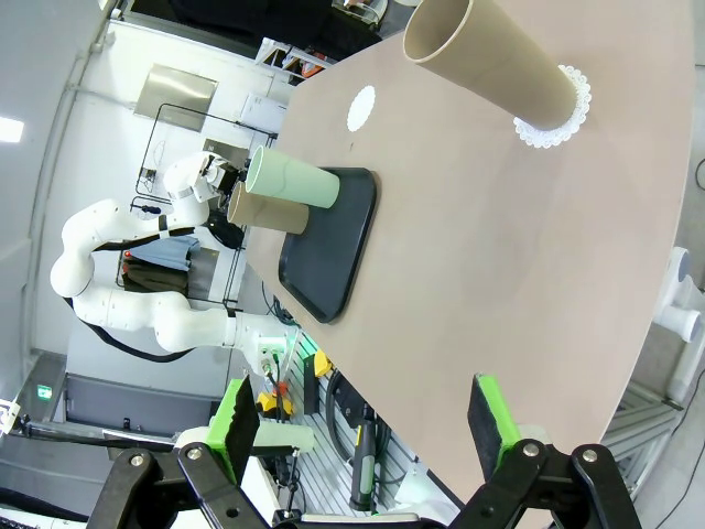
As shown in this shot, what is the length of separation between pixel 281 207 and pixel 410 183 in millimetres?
326

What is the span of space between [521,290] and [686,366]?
3.185 feet

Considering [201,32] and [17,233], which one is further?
[201,32]

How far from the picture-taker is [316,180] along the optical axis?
0.69m

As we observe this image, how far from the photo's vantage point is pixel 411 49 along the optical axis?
297 millimetres

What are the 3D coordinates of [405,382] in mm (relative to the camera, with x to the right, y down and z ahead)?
(61, 128, 464)

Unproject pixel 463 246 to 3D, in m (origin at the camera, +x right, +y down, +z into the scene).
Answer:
(0.120, -0.033, 0.428)

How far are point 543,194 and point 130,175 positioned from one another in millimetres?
4386

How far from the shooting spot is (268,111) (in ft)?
13.50

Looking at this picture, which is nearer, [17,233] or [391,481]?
[391,481]

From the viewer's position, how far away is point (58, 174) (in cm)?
333.3

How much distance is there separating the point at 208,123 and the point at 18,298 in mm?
2765

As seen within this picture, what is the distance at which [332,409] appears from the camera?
86.8 centimetres

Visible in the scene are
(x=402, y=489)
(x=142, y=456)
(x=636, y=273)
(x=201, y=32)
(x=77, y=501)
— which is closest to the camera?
(x=142, y=456)

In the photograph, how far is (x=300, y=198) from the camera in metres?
0.69

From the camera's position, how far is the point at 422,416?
427 millimetres

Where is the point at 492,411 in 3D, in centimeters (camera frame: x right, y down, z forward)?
(4.3, 4.2, 11.4)

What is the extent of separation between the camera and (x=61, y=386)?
3.58 m

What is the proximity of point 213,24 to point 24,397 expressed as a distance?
4.10 m

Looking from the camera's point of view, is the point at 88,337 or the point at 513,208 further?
the point at 88,337

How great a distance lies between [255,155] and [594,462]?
0.71 m

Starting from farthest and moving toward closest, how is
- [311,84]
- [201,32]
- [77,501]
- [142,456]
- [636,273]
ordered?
[201,32], [77,501], [311,84], [636,273], [142,456]

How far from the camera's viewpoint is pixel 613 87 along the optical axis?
28.1 centimetres
